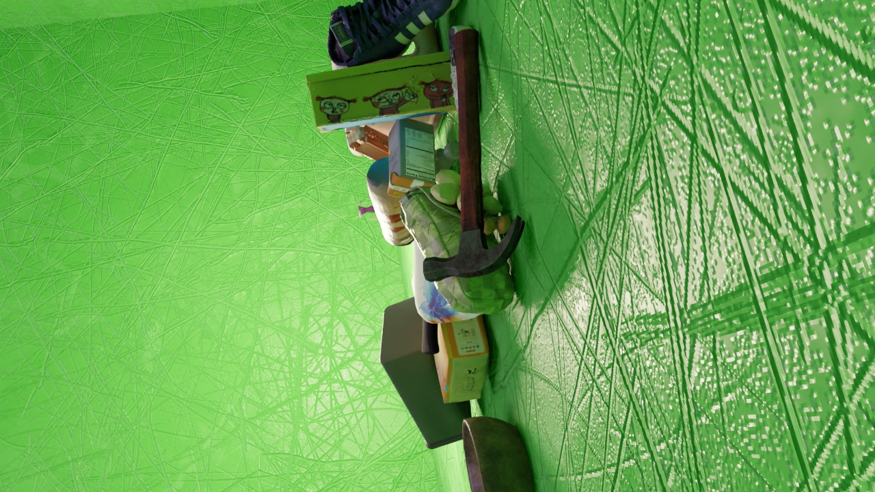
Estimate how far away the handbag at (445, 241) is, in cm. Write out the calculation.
Opposite edges: (400, 199), (504, 309)
True size across the line of sight ≈ 18.6 cm
Size in pixels = √((504 − 400)² + (309 − 199)²) = 151 px
Focal length ≈ 630 px
Distance from the camera = focal length × true size / size in pixels = 630 × 18.6 / 151 = 77.6 cm
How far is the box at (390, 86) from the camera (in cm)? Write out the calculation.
Opposite edges: (311, 103), (451, 80)
True size across the line of sight ≈ 20.6 cm
Size in pixels = √((451 − 311)² + (103 − 80)²) = 142 px
Distance from the camera = focal length × true size / size in pixels = 630 × 20.6 / 142 = 91.4 cm
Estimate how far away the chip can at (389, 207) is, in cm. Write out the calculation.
Opposite edges: (374, 161), (400, 246)
True size across the line of sight ≈ 15.7 cm
Size in pixels = √((400 − 374)² + (246 − 161)²) = 89 px
Distance from the camera = focal length × true size / size in pixels = 630 × 15.7 / 89 = 111.1 cm
